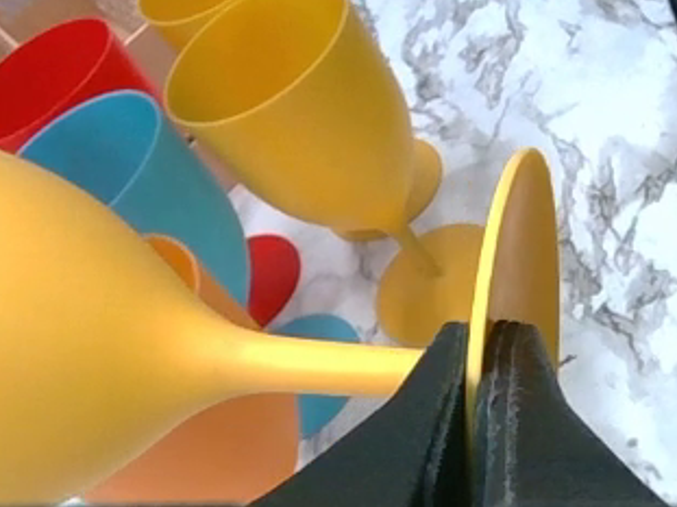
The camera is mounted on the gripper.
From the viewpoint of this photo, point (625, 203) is 45.0 cm away.
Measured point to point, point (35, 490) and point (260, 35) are 27.7 cm apart.
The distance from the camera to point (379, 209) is 40.9 cm.
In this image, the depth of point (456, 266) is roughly 47.9 cm.
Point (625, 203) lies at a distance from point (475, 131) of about 11.8 cm.
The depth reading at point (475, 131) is 53.9 cm.
